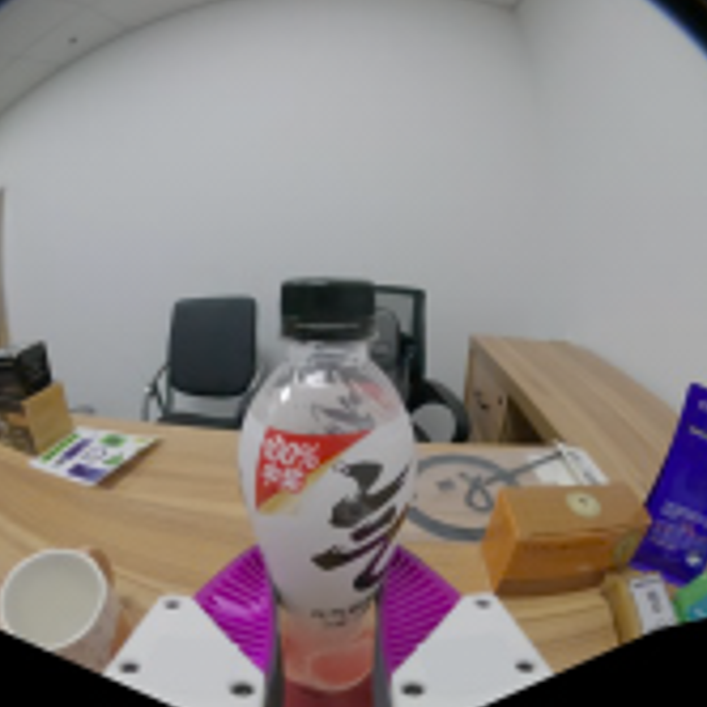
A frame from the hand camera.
- How far away from the viewer does pixel [138, 308] sit?
[a] 1.6m [b] 3.4m [c] 7.1m
- a
- Depth of pixel [406, 129] from the viewer?
[a] 0.7m [b] 1.4m
- b
- Looking at this photo, would you say pixel [36, 317] is nearer to the camera than pixel [232, 658]?
[a] No [b] Yes
- a
- Depth of pixel [27, 266] minus depth of pixel [53, 513]?
[a] 1.2m [b] 2.7m
- a
- Please estimate how far pixel [27, 266] lies from pixel [53, 513].
[a] 2.2m [b] 4.7m
- a
- In this photo, does pixel [508, 517] lie less than 0.11m from the point the shot was taken from?
[a] Yes [b] No
- b
